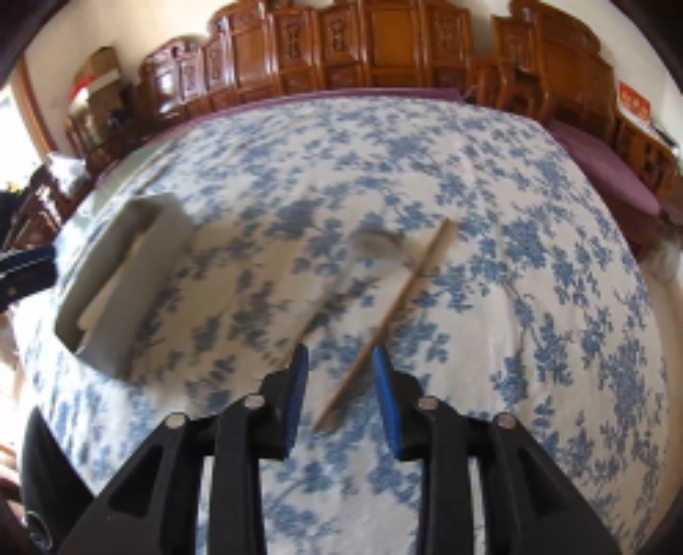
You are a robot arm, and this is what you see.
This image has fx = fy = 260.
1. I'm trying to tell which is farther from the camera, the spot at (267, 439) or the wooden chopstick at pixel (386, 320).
the wooden chopstick at pixel (386, 320)
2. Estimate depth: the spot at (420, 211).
about 24.0 cm
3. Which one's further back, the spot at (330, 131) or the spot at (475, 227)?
the spot at (330, 131)
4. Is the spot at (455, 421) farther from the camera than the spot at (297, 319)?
nope
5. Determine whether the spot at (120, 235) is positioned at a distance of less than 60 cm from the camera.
yep
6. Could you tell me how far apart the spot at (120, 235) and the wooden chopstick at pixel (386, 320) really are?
about 34.8 cm
